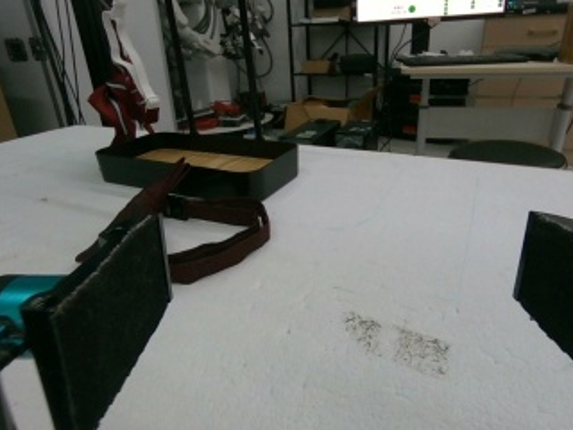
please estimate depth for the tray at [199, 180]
Around 34.5 centimetres
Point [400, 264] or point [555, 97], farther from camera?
Point [555, 97]
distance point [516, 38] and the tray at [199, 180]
Around 236.6 centimetres
